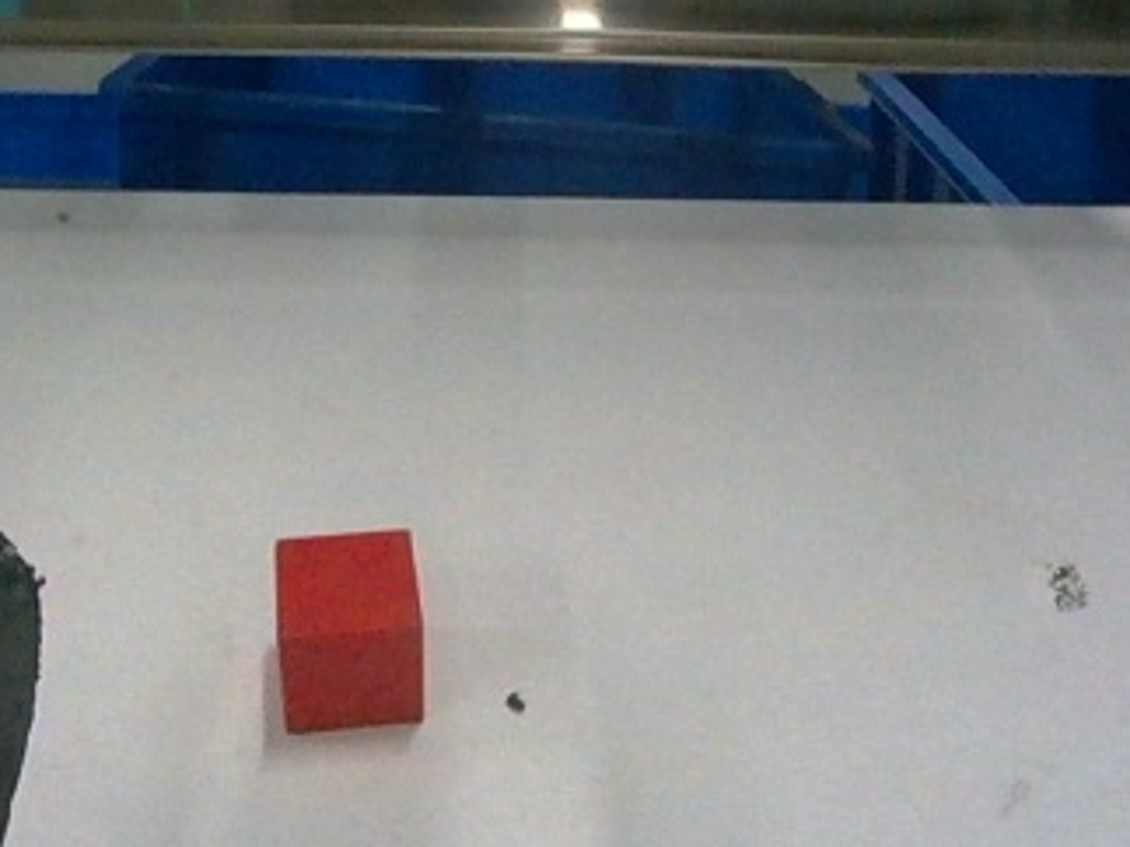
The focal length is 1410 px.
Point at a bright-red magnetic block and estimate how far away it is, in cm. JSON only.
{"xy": [348, 610], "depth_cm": 34.2}
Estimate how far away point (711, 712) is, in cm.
36.1
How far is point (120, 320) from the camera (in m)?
0.512
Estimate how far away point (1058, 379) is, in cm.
49.8
